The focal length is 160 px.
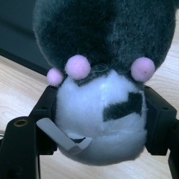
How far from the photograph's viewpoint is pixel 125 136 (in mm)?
74

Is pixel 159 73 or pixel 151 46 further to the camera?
pixel 159 73

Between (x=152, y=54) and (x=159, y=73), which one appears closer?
(x=152, y=54)

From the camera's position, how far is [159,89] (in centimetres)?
25.8

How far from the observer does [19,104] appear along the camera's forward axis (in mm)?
277

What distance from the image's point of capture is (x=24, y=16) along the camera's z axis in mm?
281

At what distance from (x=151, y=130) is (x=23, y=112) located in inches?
9.65

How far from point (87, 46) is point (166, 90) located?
22.4cm

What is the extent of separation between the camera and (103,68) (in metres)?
0.071

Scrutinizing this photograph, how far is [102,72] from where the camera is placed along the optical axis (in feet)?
0.233

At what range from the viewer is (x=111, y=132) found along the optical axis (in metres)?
0.072

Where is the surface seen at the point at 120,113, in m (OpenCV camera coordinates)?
(0.013, 0.011, 0.072)

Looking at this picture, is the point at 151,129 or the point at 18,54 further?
the point at 18,54

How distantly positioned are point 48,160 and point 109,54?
0.251 m

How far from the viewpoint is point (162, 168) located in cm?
25.2

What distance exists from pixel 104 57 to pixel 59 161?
0.244 meters

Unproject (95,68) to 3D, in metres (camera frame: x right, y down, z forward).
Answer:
(0.003, -0.009, 0.072)
